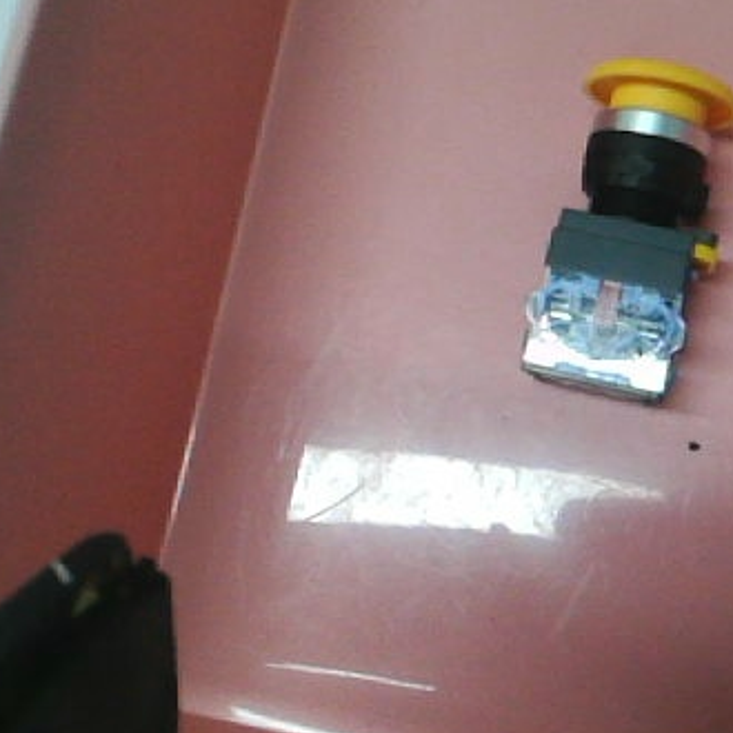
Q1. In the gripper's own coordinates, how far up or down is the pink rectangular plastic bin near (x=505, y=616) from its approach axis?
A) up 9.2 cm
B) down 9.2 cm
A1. B)

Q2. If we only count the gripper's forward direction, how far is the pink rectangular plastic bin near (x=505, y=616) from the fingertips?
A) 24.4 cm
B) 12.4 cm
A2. B)

